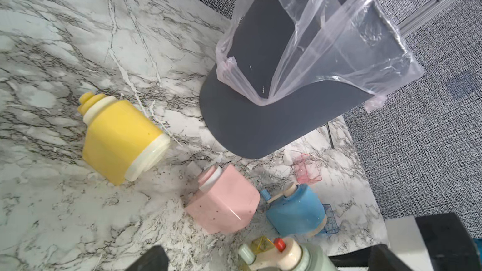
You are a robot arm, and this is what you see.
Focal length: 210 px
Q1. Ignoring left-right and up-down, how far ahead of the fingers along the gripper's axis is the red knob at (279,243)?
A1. 6.6 cm.

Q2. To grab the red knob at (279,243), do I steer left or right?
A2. Right.

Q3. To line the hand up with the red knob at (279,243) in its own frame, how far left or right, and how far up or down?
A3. Right by 1.4 cm and down by 7.9 cm.

